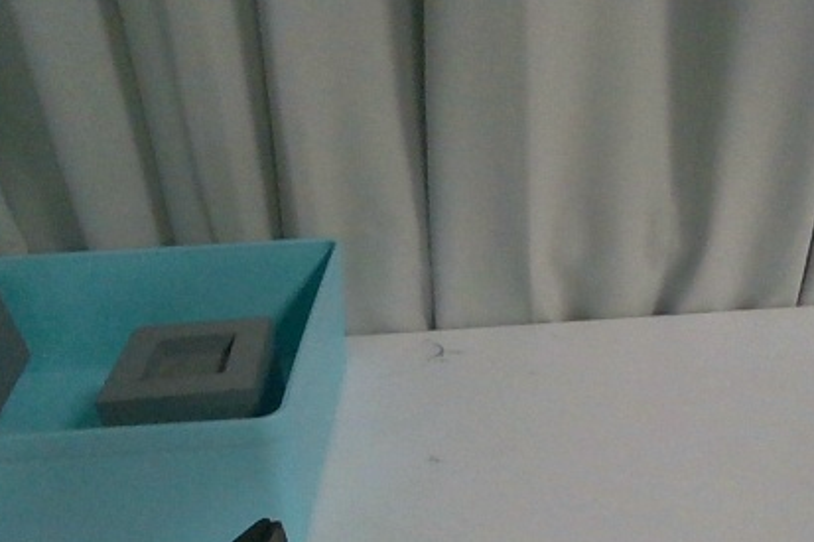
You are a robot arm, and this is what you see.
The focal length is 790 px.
The gripper is, relative to the square-recess cube at (202, 369) in this image, on the right.
To come in line with the gripper, the blue box at (101, 513) has to travel across the image to the right.
Toward the square-recess cube at (202, 369), the blue box at (101, 513) must move in the image in this vertical direction: up.
